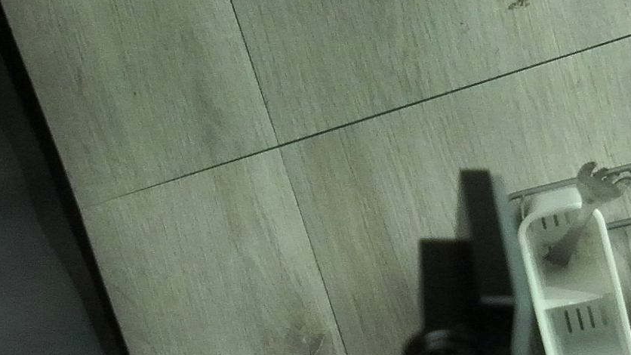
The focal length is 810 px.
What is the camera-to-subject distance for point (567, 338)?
44.6 cm

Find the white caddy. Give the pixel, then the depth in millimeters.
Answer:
[575, 301], 410 millimeters

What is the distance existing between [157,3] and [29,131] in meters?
0.137

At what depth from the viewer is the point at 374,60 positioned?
20.61 inches

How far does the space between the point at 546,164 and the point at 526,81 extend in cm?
5.3

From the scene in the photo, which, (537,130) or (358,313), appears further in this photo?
(358,313)

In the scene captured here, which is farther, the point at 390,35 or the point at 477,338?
the point at 390,35

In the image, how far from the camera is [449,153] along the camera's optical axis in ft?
1.696

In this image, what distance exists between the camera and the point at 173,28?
56.1cm

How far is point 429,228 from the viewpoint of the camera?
52.8cm

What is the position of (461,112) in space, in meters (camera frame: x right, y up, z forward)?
(0.093, 0.041, 0.512)

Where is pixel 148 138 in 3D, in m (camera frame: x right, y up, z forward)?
(-0.113, 0.026, 0.577)

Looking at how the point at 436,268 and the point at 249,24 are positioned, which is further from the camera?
the point at 249,24

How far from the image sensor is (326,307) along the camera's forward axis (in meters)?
0.557

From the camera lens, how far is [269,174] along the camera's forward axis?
556 mm

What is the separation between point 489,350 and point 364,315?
452mm

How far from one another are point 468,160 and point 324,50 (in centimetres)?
11.7

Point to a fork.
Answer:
[593, 185]

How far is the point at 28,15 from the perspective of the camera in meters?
0.590
